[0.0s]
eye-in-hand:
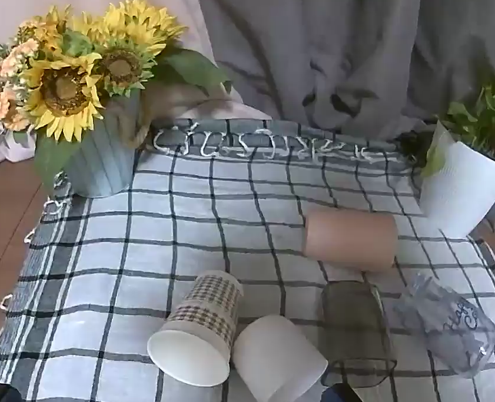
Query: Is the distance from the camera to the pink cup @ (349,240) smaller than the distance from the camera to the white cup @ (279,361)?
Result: No.
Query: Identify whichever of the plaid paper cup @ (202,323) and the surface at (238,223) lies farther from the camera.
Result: The surface at (238,223).
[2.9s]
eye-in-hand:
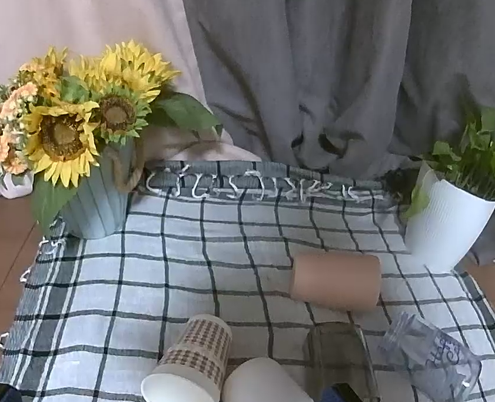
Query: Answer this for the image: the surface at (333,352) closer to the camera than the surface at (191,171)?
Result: Yes.
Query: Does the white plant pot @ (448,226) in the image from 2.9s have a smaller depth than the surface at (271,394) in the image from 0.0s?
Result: No.
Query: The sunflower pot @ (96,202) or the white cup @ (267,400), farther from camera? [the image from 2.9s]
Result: The sunflower pot.
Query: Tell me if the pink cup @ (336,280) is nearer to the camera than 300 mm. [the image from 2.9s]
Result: No.
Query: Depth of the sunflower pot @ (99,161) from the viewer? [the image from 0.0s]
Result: Around 457 mm.
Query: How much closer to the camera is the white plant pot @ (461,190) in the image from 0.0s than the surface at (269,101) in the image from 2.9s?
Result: 89 mm.
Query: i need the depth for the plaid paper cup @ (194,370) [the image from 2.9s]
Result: Around 276 mm.
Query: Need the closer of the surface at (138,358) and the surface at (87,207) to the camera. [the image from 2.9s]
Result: The surface at (138,358).
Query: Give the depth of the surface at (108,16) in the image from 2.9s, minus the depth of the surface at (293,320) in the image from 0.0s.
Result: 102 mm.
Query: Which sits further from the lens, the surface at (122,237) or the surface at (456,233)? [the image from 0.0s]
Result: The surface at (456,233).
